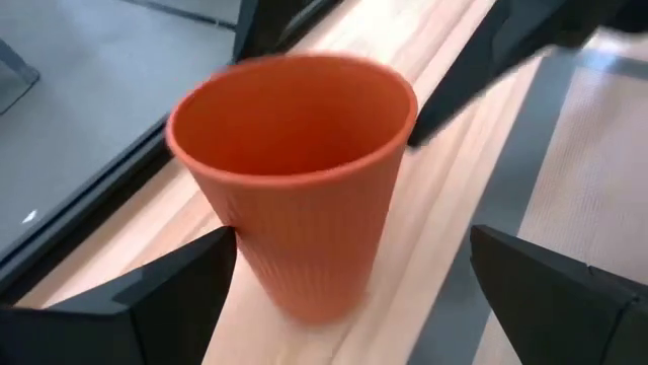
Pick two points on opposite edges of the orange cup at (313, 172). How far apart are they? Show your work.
Physical span: about 7.1 cm
Opposite edges: (233, 227), (415, 104)
Apparent span = sqrt((415 - 233)^2 + (227 - 104)^2) = 220 px
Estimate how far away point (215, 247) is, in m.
0.088
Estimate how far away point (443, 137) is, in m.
0.235
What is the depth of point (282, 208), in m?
0.091
